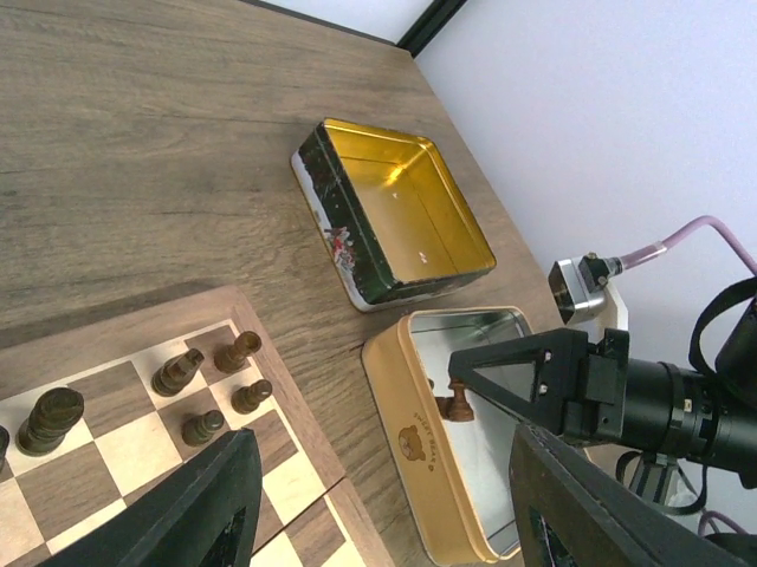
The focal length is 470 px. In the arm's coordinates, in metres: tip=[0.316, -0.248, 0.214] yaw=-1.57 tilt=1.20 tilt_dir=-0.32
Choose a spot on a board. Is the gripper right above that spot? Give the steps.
Board: pixel (124, 448)
Going straight down, the gripper lands at: (118, 559)
Error right in the image ≈ -0.018 m
Error up in the image ≈ 0.043 m
Image right, in the arm's axes = (cos(yaw), sin(yaw)) = (cos(-1.57), sin(-1.57)) = (0.001, -1.000)
Image up, in the arm's axes = (-sin(yaw), cos(yaw)) = (1.000, 0.001)
Move = error right × image right + error up × image up = -0.018 × (0.001, -1.000) + 0.043 × (1.000, 0.001) = (0.043, 0.018) m
New position = tip + move = (0.316, -0.248) + (0.043, 0.018) = (0.359, -0.230) m
Length of the move = √(0.043² + 0.018²) = 0.047 m
Lined up (within 0.02 m)? 0.047 ≥ 0.02, so no
